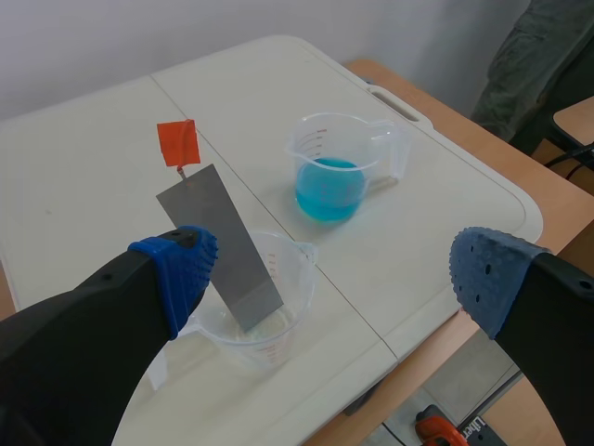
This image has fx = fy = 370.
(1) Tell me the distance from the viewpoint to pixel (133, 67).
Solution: 67.5 cm
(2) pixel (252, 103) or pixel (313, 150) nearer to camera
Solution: pixel (313, 150)
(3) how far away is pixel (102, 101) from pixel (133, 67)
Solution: 20.4 cm
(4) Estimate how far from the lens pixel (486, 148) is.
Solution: 82.9 cm
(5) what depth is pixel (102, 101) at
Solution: 51.4 cm
